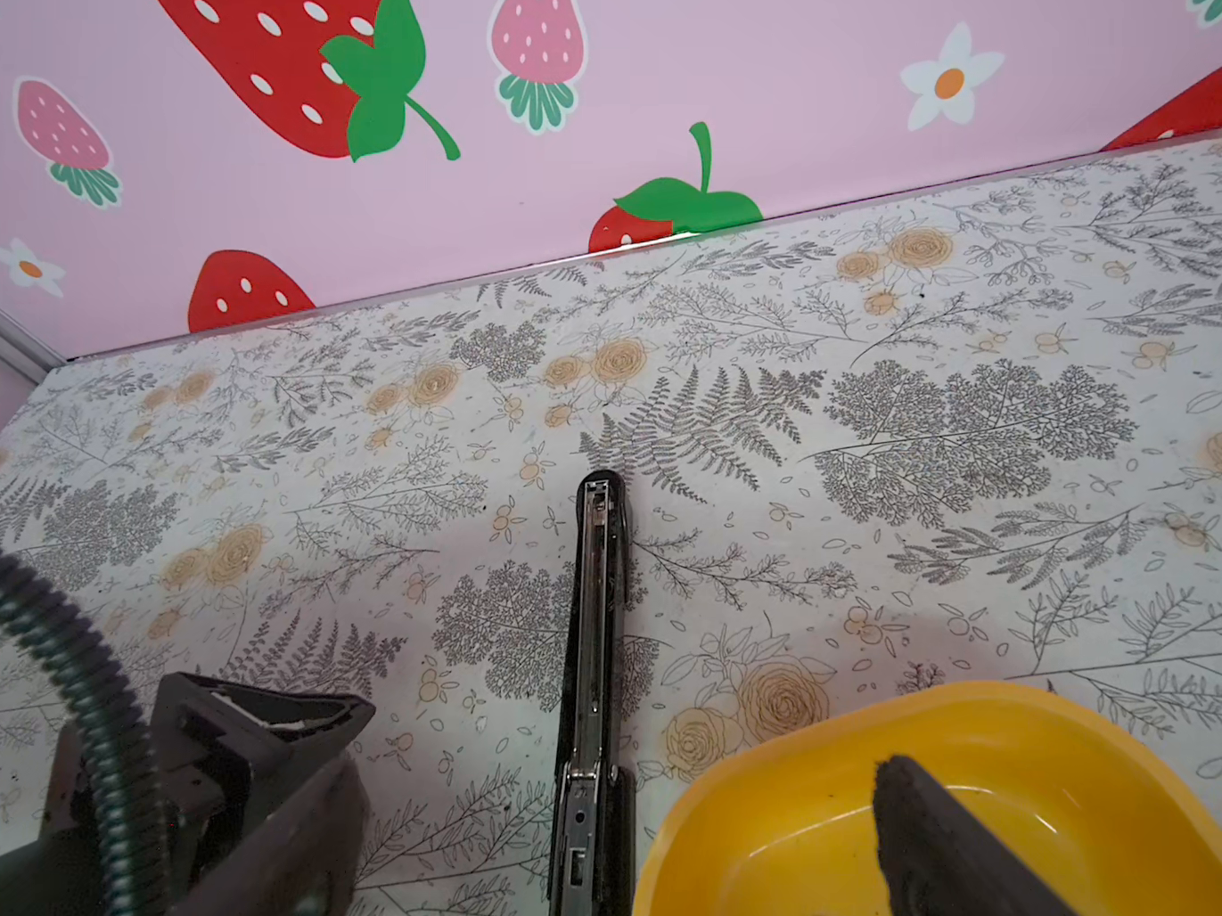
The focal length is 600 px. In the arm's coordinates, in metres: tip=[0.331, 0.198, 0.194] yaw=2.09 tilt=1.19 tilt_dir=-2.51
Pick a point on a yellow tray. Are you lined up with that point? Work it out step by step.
Yellow tray: at (764, 862)
Spot straight below the gripper: (743, 912)
Gap right in the picture ~ 0.011 m
Gap up in the picture ~ 0.015 m
Picture right, in the arm's axes = (cos(yaw), sin(yaw)) = (cos(2.09), sin(2.09)) = (-0.496, 0.868)
Picture up, in the arm's axes = (-sin(yaw), cos(yaw)) = (-0.868, -0.496)
Move = gap right * picture right + gap up * picture up = 0.011 * (-0.496, 0.868) + 0.015 * (-0.868, -0.496) = (-0.018, 0.002) m
New position = tip + move = (0.331, 0.198) + (-0.018, 0.002) = (0.313, 0.200) m
Length of the move = sqrt((-0.018)**2 + 0.002**2) = 0.018 m
Lined up (within 0.02 m)? 0.018 < 0.02, so yes
